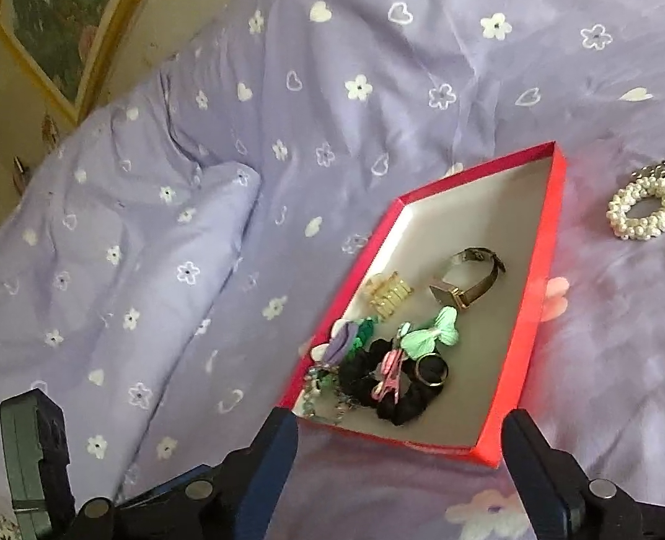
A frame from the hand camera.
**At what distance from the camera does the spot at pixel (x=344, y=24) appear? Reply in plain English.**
About 525 mm.

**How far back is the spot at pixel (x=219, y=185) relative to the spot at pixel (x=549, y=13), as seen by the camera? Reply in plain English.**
The spot at pixel (x=219, y=185) is 440 mm farther back.

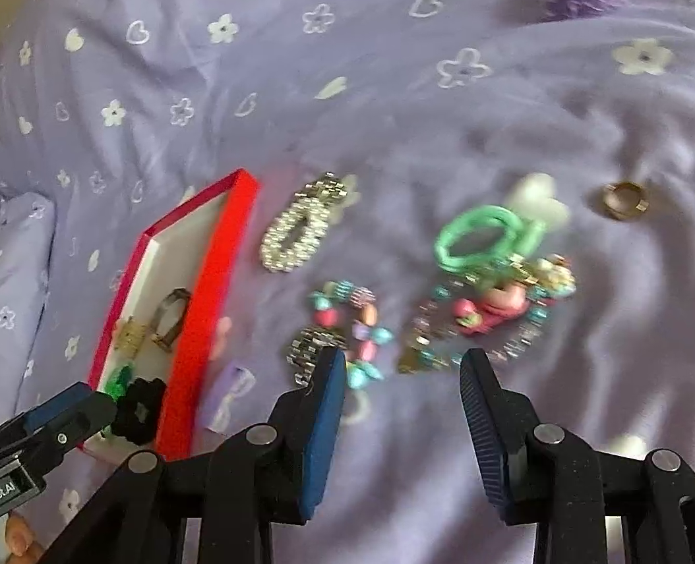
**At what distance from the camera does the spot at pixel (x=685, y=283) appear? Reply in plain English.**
About 125 mm.

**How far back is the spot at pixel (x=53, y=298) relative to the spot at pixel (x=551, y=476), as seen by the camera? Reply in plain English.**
The spot at pixel (x=53, y=298) is 593 mm farther back.

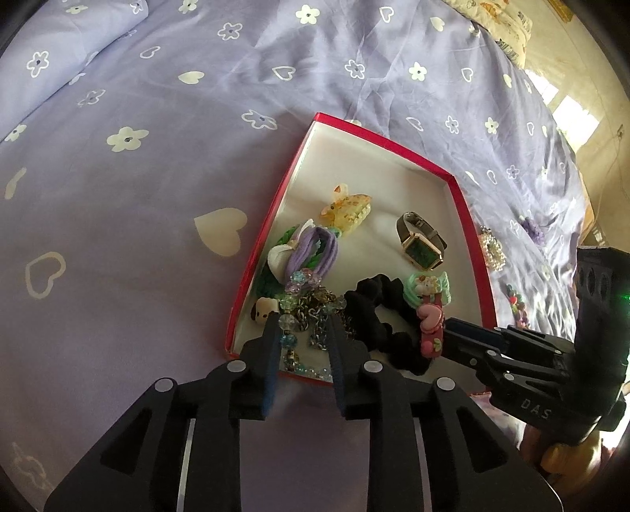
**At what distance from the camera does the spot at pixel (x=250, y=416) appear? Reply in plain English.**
About 63 mm.

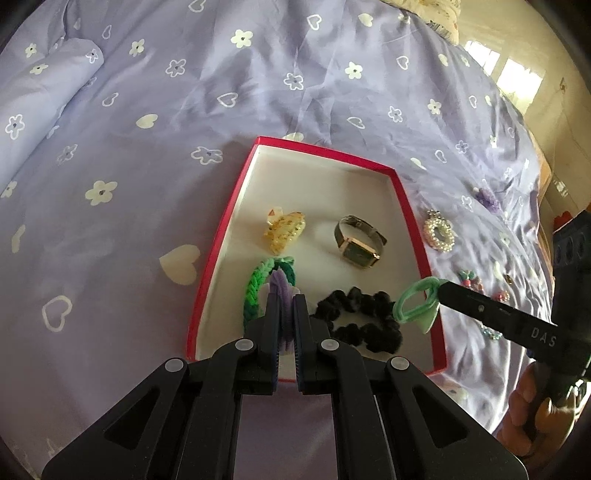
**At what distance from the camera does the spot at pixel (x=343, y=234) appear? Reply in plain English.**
About 246 mm.

